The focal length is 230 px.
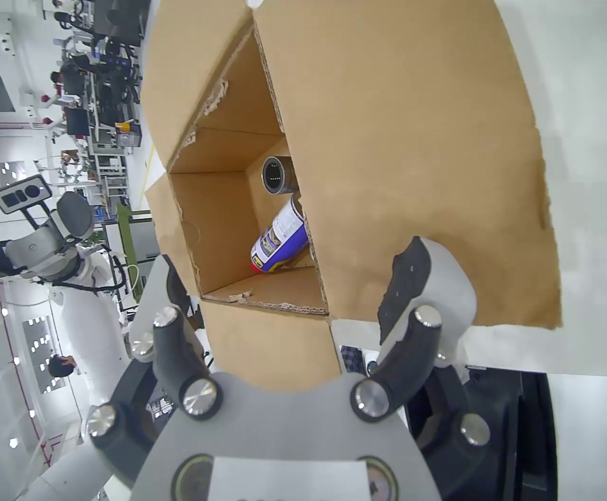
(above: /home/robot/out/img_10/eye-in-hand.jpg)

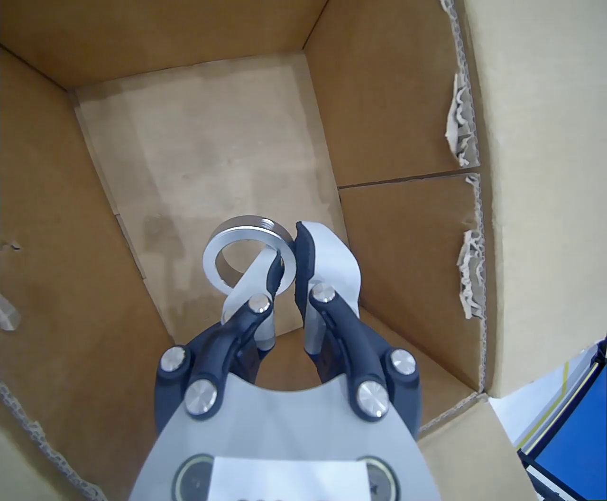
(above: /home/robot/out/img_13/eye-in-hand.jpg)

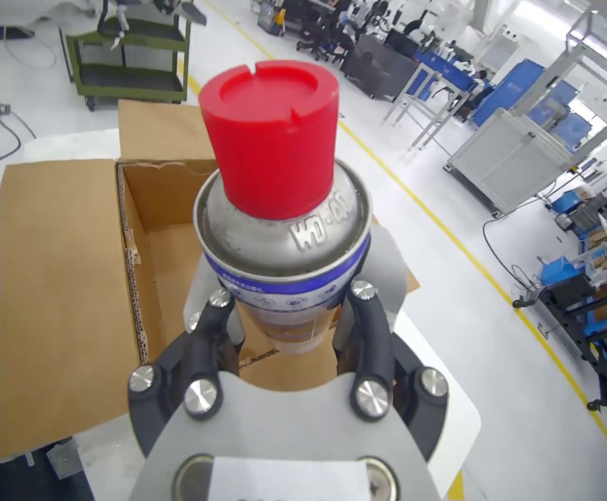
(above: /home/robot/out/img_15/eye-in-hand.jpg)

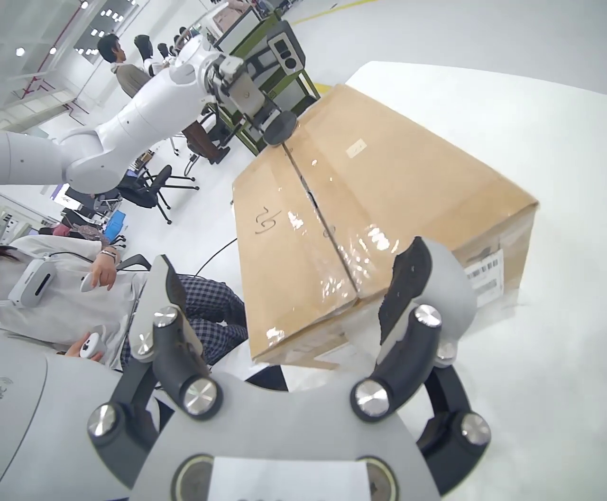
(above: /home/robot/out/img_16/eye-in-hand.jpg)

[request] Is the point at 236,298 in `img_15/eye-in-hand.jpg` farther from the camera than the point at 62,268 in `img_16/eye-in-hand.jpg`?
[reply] No.
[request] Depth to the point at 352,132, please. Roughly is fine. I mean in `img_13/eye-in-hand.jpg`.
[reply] About 19cm.
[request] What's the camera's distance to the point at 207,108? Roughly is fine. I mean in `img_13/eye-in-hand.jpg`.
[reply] About 21cm.
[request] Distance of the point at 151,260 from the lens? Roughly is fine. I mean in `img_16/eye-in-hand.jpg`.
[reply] About 269cm.
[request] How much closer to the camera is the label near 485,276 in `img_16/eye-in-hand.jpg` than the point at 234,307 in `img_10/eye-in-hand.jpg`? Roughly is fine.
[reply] 11cm.
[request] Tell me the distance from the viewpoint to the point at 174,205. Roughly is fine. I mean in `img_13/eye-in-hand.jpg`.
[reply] About 21cm.
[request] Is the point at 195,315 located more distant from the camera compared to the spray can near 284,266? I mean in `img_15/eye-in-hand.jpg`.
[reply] Yes.
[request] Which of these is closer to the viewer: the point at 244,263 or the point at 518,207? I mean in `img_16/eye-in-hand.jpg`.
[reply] The point at 518,207.
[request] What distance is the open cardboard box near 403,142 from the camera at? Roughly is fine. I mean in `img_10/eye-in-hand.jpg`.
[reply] About 11cm.
